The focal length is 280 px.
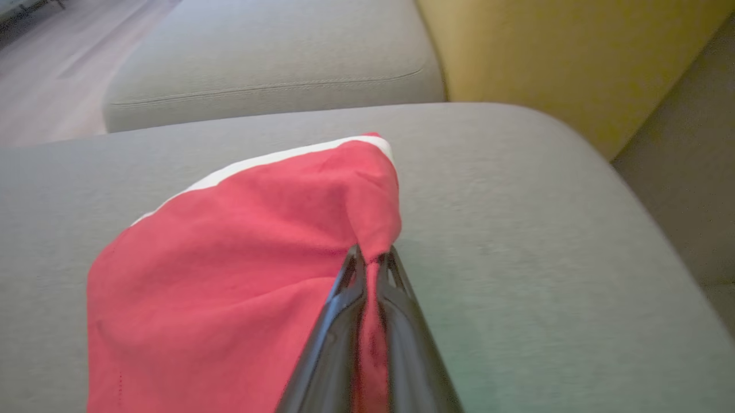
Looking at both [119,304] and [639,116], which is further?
[639,116]

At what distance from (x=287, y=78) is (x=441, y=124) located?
25.5cm

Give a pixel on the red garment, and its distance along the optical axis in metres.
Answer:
(229, 257), 0.138 metres

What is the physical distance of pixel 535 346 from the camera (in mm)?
153

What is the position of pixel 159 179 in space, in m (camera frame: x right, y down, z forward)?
(-0.176, -0.042, 0.235)

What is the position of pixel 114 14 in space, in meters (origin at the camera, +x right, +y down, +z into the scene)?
(-1.641, -1.394, 1.719)

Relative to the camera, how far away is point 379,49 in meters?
0.425

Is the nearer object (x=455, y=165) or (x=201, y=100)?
(x=455, y=165)

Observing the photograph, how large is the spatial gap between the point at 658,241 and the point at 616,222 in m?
0.034

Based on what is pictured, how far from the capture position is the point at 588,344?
154 mm

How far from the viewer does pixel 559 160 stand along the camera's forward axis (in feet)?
0.820

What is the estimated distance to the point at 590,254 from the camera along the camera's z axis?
0.616ft

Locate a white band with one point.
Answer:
(259, 160)

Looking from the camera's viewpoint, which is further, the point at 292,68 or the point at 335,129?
the point at 292,68

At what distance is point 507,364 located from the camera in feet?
0.485

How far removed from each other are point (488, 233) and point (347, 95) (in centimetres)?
31.7

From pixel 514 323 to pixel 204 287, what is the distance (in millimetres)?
166

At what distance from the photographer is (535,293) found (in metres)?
0.170

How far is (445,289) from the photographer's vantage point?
171 mm
